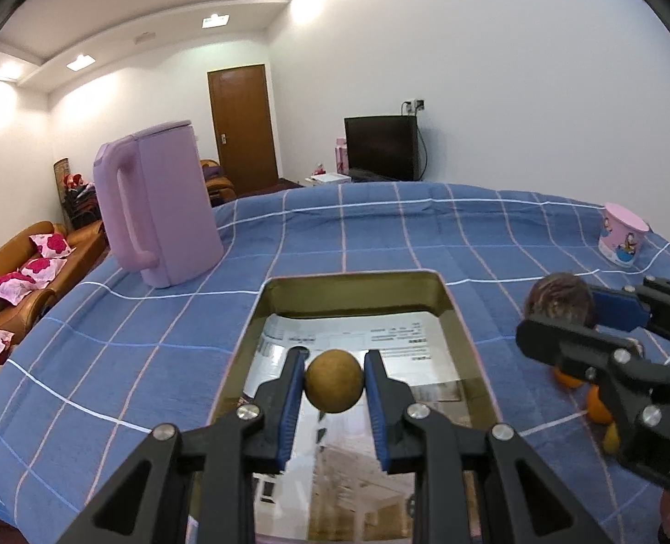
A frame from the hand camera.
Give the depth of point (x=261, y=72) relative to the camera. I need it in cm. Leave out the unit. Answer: 342.6
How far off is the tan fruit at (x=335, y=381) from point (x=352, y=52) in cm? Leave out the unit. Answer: 251.0
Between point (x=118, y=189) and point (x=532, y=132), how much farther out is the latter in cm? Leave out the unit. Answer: 67.9
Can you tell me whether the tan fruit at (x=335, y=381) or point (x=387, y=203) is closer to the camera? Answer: tan fruit at (x=335, y=381)
